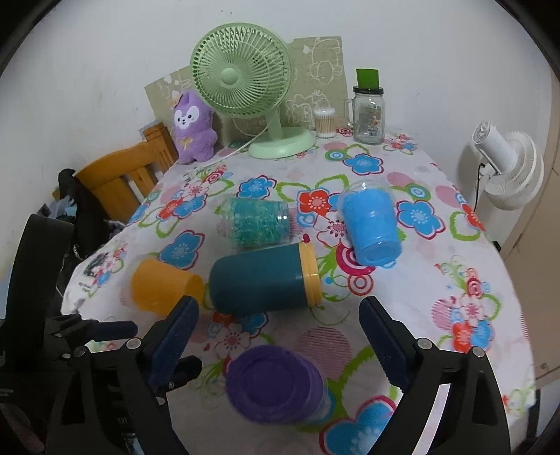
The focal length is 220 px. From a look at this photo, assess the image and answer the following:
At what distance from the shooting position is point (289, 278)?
18.6 cm

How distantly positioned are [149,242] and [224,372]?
0.924 ft

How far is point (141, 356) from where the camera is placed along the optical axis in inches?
2.50

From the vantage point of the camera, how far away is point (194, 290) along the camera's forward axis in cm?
22.3

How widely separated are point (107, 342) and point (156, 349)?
0.906ft

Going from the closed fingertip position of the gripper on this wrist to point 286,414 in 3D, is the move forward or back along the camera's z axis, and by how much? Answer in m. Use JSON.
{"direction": "back", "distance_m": 0.037}

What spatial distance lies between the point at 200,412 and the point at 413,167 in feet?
1.691

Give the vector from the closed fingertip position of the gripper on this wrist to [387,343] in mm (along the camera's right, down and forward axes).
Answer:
(46, 9, -52)

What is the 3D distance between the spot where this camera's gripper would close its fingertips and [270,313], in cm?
10.2

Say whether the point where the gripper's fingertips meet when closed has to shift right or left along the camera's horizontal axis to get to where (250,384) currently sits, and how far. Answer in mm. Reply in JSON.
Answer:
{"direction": "left", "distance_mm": 18}

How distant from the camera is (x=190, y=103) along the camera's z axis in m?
0.473

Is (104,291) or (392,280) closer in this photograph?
(392,280)

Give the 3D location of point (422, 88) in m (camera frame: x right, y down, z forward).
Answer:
(0.423, -0.445, 0.405)

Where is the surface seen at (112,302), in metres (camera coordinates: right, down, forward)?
(-0.275, 0.105, 0.267)

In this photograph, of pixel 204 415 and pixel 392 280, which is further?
pixel 392 280

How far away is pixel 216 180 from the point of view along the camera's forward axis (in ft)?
1.484

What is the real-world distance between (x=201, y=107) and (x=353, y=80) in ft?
1.377

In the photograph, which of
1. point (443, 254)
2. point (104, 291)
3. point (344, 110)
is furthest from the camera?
point (344, 110)

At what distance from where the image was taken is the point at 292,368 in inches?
4.32

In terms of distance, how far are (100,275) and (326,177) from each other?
1.578 ft

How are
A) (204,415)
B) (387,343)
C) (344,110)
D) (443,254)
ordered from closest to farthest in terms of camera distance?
1. (387,343)
2. (204,415)
3. (443,254)
4. (344,110)

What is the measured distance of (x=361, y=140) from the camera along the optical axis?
1.478ft

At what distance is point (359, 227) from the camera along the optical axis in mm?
221

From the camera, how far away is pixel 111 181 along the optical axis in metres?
0.683

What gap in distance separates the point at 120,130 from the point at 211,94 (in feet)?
1.667

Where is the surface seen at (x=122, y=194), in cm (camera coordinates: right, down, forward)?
(-67.2, -19.6, 73.8)

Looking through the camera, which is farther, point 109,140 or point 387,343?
point 109,140
